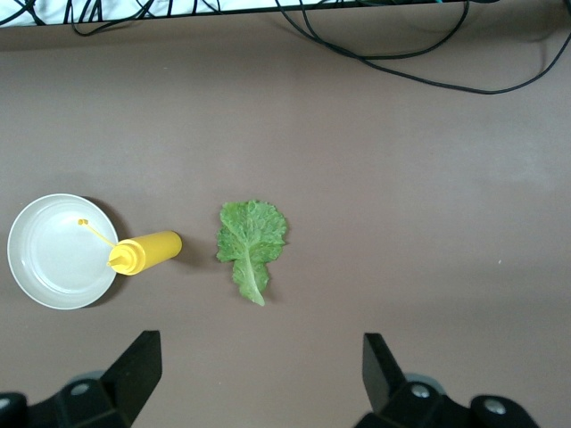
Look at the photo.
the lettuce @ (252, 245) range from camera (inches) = 22.0
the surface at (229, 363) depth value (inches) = 23.4
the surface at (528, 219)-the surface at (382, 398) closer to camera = surface at (382, 398)
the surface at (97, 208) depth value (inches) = 22.4
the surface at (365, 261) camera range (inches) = 22.4
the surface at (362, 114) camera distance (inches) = 22.0
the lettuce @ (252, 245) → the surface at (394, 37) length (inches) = 16.0
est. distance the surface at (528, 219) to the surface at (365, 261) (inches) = 10.6
